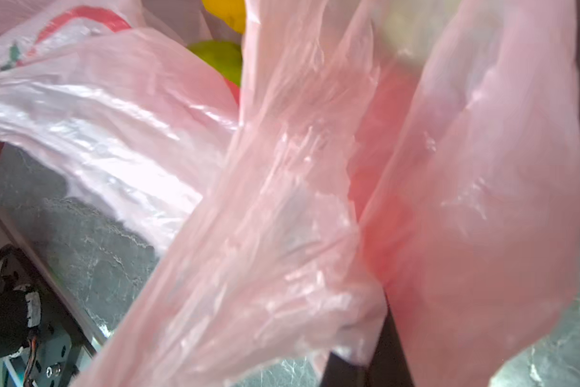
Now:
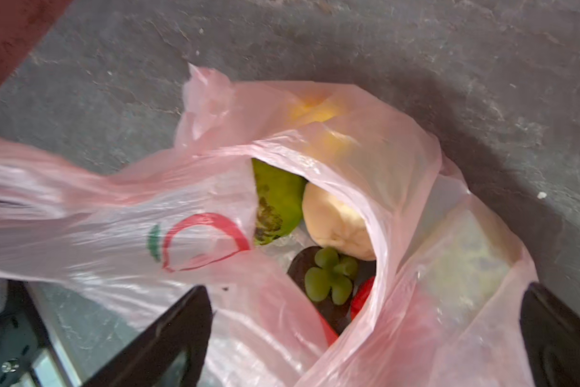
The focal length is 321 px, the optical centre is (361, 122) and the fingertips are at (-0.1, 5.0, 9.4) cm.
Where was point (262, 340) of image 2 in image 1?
[118, 112]
